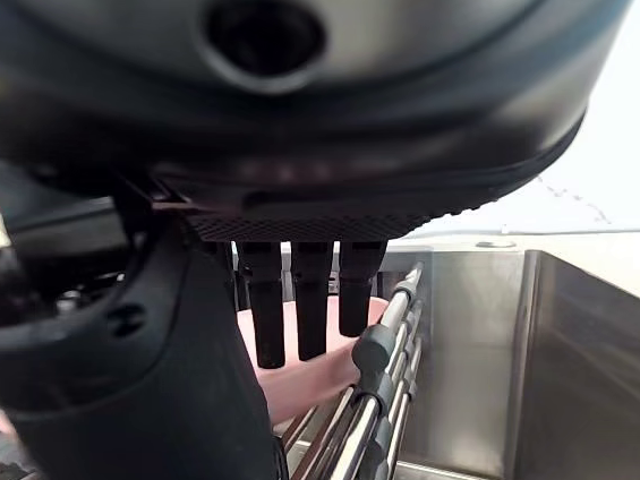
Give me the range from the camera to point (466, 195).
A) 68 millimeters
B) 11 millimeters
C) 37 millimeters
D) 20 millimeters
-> A)
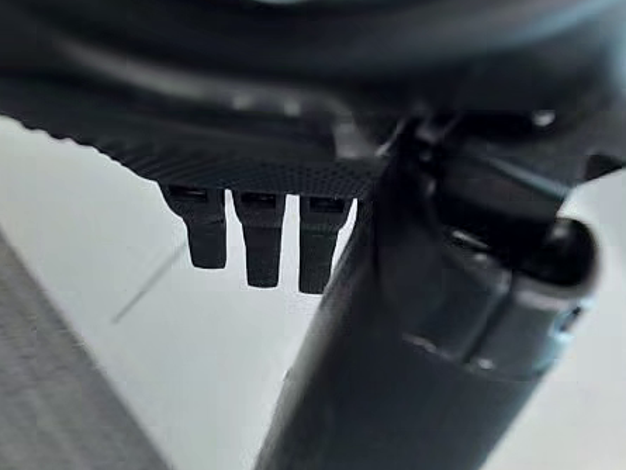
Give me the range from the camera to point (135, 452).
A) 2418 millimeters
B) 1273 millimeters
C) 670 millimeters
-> C)
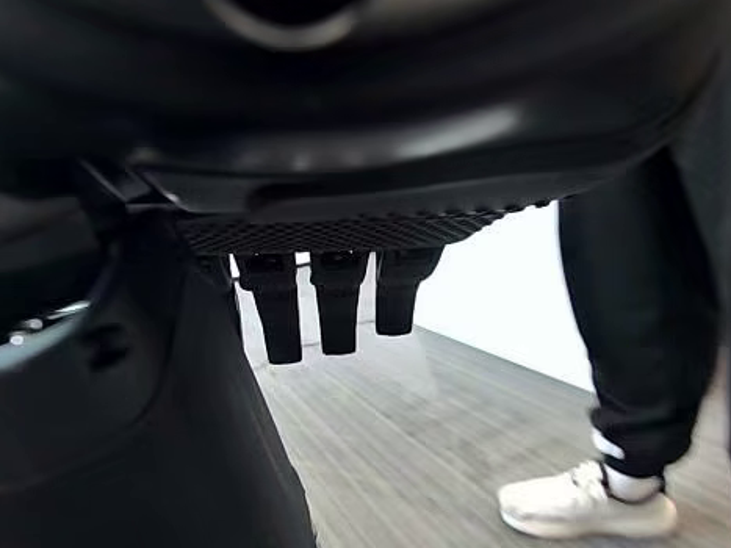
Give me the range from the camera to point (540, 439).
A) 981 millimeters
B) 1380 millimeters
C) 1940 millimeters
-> A)
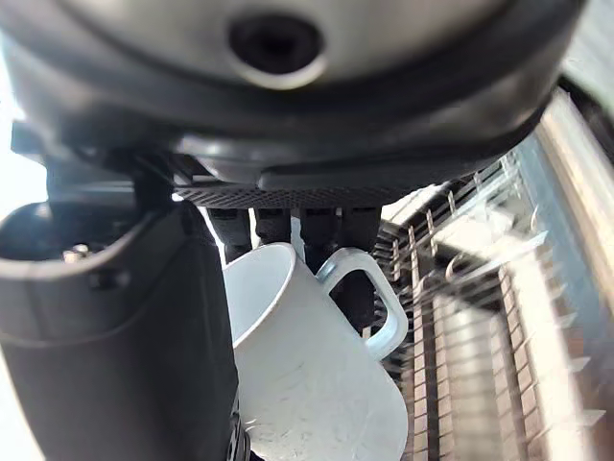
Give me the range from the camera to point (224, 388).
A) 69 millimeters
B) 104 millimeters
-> A)
